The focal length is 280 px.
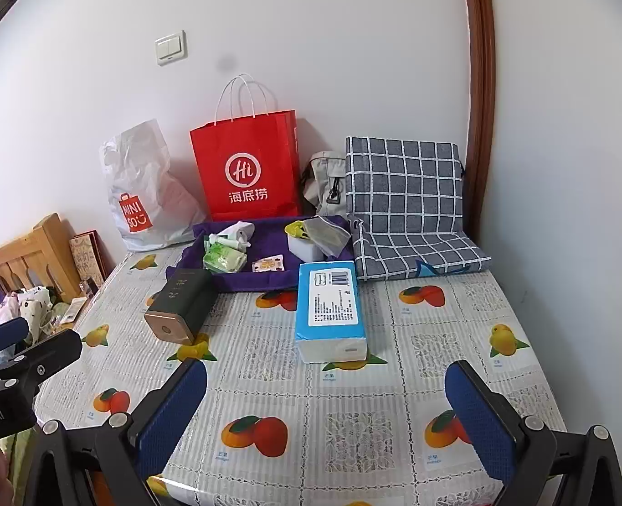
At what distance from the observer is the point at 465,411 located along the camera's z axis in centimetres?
7.9

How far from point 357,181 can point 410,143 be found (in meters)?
0.16

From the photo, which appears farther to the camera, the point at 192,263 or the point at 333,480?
the point at 192,263

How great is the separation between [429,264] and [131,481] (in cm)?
51.4

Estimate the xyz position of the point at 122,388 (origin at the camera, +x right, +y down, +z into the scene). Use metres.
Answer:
(-0.304, 0.204, 0.331)

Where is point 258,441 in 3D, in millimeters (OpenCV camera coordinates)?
(-66, 220, 274)

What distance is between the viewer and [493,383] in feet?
0.96

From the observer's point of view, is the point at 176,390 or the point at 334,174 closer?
the point at 176,390

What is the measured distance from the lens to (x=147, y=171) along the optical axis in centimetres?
54.2

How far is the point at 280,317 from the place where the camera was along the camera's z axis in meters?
0.45

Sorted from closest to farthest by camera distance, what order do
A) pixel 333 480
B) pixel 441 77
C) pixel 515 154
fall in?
pixel 333 480, pixel 515 154, pixel 441 77

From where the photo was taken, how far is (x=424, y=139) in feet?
2.23

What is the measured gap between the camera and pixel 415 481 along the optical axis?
21.1 centimetres

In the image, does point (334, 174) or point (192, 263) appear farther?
point (334, 174)

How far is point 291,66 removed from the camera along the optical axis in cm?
59.2

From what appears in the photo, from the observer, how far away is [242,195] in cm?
65.6

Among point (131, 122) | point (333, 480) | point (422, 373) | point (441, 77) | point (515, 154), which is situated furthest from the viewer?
point (131, 122)

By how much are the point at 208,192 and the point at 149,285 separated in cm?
26.5

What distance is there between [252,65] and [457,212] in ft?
2.03

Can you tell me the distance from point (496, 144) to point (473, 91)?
16.1 cm

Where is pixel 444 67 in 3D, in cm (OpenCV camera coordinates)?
(34.2, -50.7, 56.4)

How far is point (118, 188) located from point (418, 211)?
27.39 inches

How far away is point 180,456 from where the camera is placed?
0.826ft
